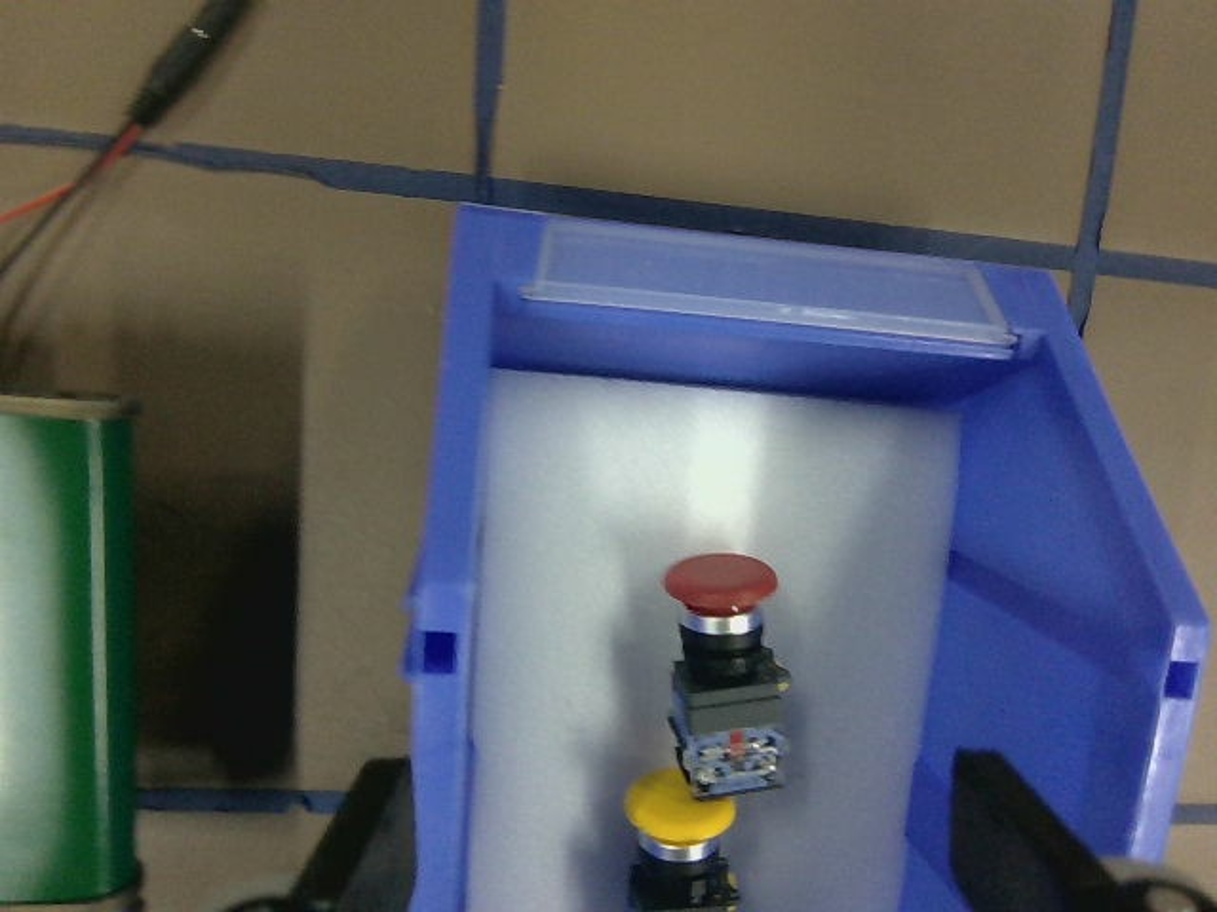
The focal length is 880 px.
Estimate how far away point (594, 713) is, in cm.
32.4
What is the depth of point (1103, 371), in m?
0.361
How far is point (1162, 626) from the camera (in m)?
0.230
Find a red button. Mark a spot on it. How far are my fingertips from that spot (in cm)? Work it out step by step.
Where the fingertips would meet: at (677, 774), depth ≈ 16.0 cm
Red button: at (715, 584), depth ≈ 28.5 cm
Forward = object depth - fingertip depth = 28.5 - 16.0 = 12.5 cm
Right of the fingertips ≈ 2.2 cm
Down from the fingertips ≈ -1.6 cm
Straight-line distance = sqrt(forward^2 + right^2 + down^2) = sqrt(12.5^2 + 2.2^2 + (-1.6)^2) = 12.8 cm
